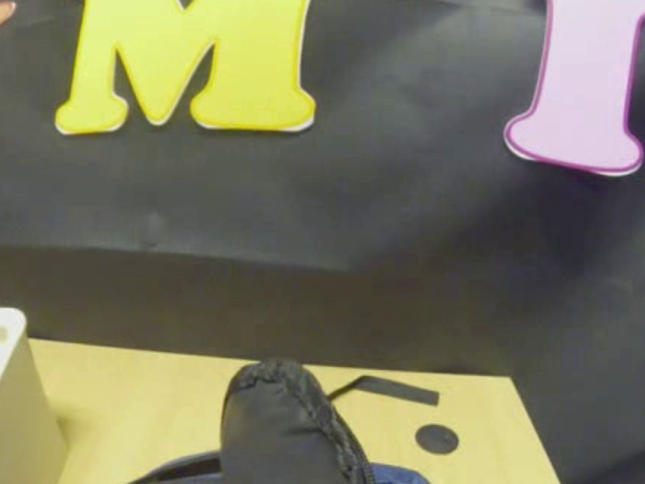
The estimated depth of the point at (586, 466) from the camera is 66.0 cm.
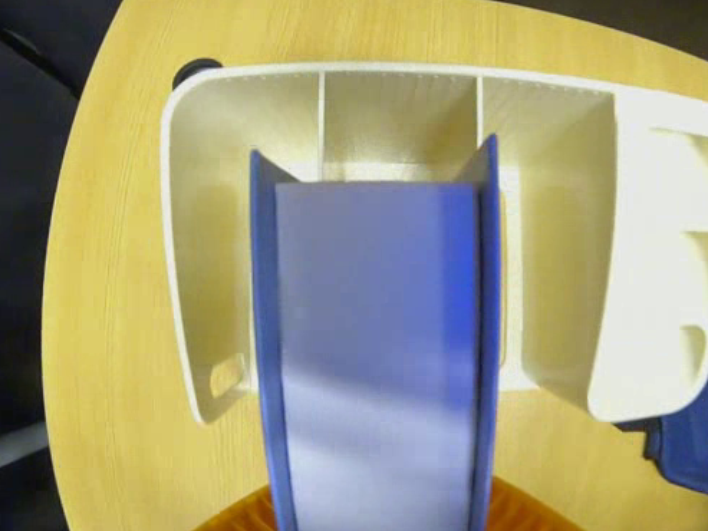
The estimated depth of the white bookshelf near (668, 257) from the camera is 20.0 cm.
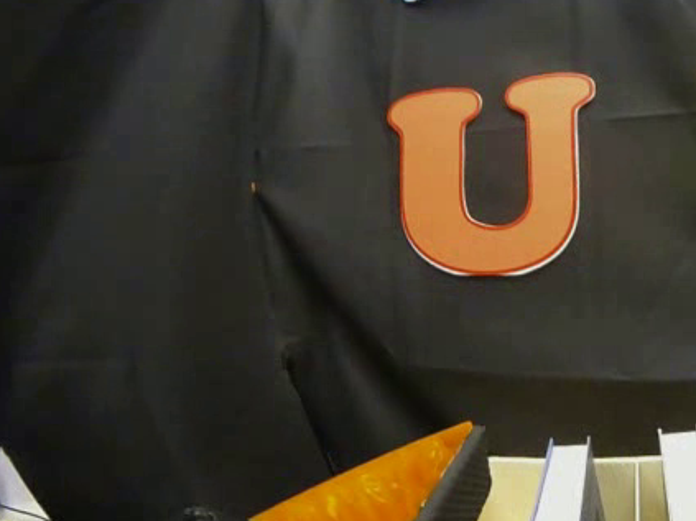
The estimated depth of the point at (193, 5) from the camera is 86.7 cm.
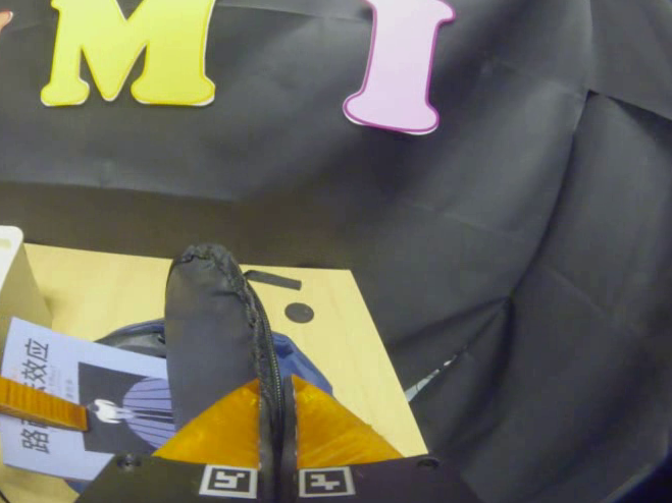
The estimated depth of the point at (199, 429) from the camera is 8.8 cm.
